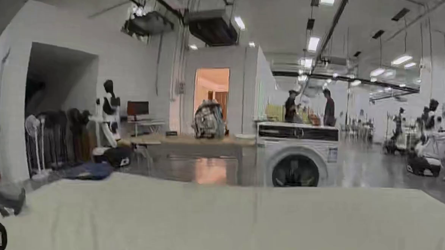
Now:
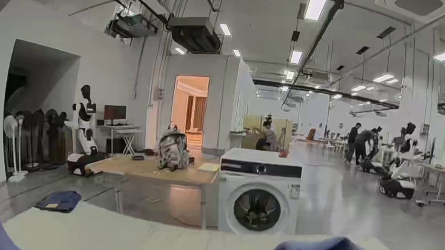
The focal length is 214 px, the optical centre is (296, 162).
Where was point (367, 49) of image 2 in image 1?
[383, 33]
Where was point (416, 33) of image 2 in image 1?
[430, 13]
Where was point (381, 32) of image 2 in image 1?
[395, 14]
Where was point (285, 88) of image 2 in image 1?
[304, 78]
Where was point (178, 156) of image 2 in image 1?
[215, 124]
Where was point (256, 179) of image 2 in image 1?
[294, 143]
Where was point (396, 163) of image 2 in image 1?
[422, 141]
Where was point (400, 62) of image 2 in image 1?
[417, 42]
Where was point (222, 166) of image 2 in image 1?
[260, 132]
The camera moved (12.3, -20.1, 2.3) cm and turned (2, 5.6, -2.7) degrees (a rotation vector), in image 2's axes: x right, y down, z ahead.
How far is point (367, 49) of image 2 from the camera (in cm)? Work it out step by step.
Same point in image 1: (383, 33)
Lens distortion: too large to triangulate
Estimated depth ≈ 777.7 cm
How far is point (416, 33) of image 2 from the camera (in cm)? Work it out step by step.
Same point in image 1: (430, 13)
Lens distortion: too large to triangulate
Estimated depth ≈ 461.5 cm
